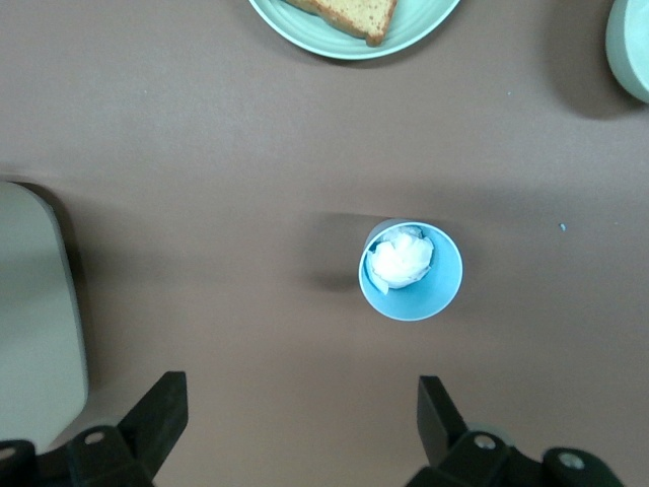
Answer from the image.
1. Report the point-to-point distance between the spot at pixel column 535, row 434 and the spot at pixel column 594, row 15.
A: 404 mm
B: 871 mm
A
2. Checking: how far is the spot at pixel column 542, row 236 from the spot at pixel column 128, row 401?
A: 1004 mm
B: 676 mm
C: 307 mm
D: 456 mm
D
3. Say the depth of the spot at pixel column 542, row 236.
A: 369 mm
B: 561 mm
A
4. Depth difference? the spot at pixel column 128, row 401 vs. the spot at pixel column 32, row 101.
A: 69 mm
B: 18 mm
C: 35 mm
A
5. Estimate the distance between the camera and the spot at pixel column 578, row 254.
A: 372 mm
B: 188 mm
A
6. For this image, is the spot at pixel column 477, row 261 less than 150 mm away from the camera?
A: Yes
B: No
B
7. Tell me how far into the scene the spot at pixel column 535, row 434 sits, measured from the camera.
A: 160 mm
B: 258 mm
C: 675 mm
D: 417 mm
D
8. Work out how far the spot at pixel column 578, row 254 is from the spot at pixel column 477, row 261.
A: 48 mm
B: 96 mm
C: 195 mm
B
